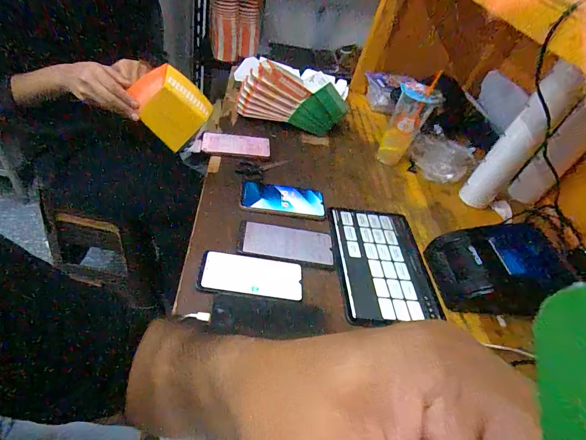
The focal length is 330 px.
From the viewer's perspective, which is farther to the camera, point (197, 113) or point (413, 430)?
point (197, 113)

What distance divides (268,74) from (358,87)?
386 millimetres

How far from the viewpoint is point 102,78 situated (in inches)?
19.83

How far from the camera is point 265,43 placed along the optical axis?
1.63 meters

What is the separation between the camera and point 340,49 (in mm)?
1643

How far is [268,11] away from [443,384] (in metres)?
1.63

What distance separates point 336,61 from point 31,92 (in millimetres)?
1430

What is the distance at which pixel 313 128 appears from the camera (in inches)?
33.32

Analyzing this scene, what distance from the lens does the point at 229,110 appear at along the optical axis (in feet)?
2.74

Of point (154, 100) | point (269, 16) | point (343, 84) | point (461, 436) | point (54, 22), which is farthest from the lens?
point (269, 16)

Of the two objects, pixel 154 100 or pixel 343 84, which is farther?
pixel 343 84

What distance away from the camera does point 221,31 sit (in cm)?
153.0

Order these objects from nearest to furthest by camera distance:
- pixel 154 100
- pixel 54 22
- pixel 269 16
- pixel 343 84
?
pixel 154 100, pixel 54 22, pixel 343 84, pixel 269 16

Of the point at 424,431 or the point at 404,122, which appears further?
the point at 404,122

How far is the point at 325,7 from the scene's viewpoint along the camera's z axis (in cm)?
146.9

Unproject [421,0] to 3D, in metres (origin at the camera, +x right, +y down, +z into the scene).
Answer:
(0.317, -0.551, 0.881)

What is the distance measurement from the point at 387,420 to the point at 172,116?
0.56 metres

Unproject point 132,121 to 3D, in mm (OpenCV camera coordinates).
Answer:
(-285, -175, 565)

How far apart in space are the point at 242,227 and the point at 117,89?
31.0cm

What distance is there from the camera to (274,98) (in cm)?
79.5

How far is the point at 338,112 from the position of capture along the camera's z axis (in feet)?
2.75

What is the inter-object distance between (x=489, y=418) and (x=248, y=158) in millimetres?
684

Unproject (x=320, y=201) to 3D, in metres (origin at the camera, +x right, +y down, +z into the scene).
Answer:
(0.051, -0.037, 0.673)
